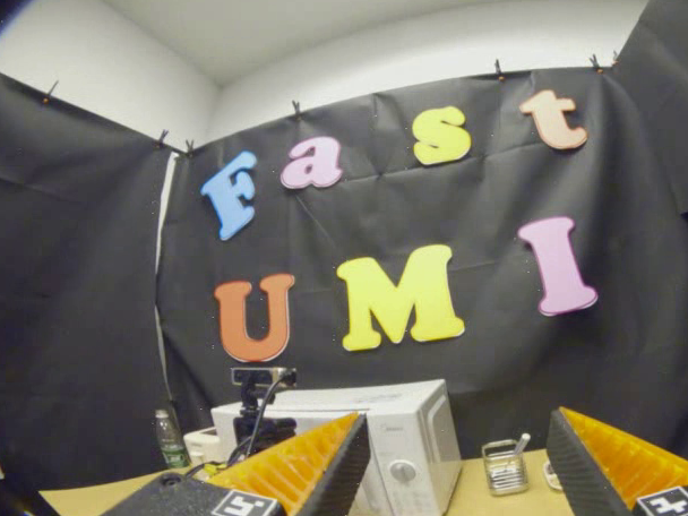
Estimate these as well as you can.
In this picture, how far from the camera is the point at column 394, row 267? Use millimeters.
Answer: 1043 millimeters
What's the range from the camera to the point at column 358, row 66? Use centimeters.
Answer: 158 centimeters
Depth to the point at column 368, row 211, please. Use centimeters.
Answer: 112 centimeters
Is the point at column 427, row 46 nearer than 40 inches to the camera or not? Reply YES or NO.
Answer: NO
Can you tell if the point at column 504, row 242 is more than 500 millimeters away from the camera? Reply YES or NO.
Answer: YES
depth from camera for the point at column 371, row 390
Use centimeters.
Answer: 76 centimeters
